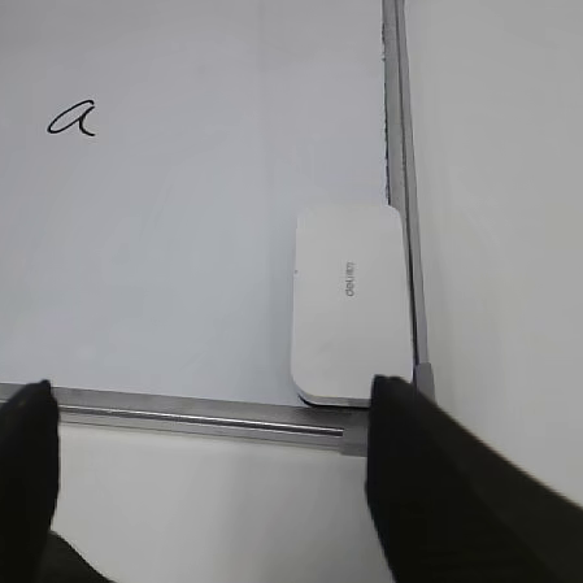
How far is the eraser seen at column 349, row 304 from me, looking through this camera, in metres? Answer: Approximately 0.347 metres.
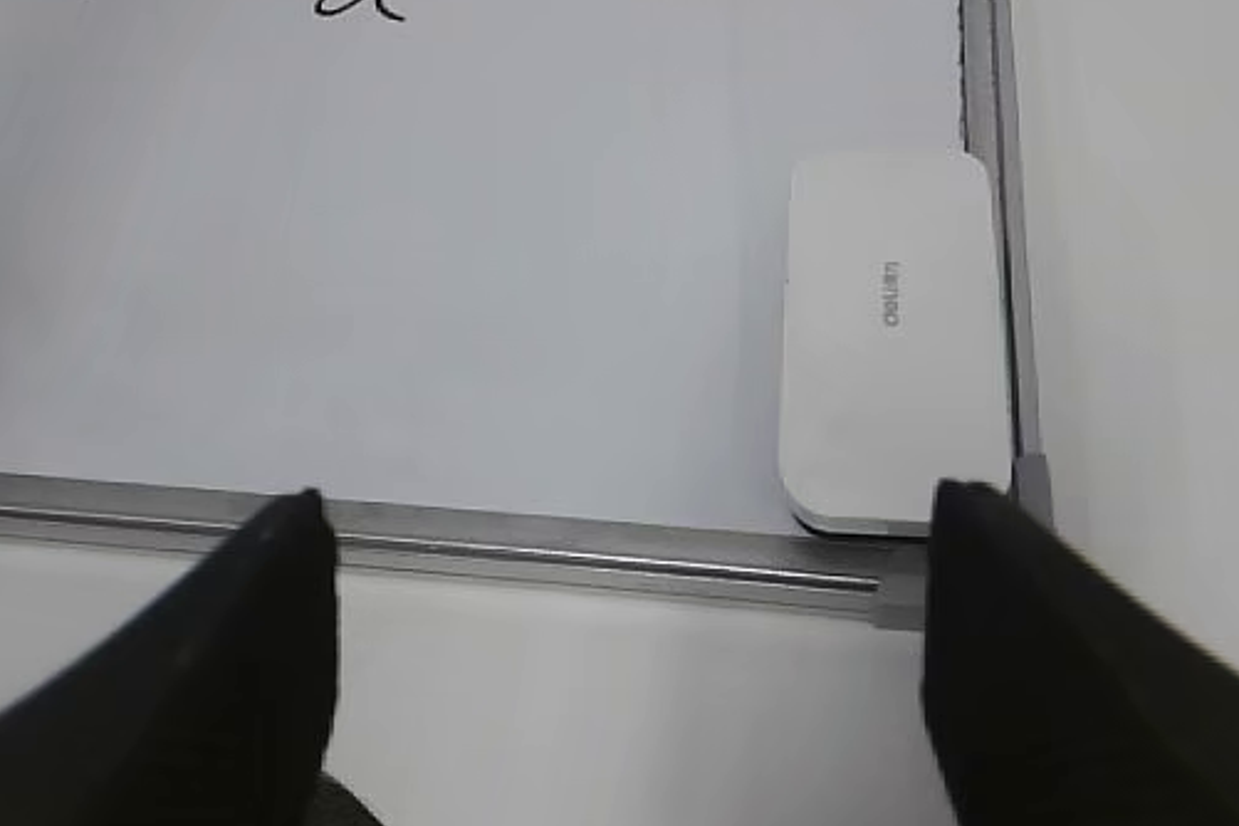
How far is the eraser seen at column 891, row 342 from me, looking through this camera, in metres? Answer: Approximately 0.347 metres.
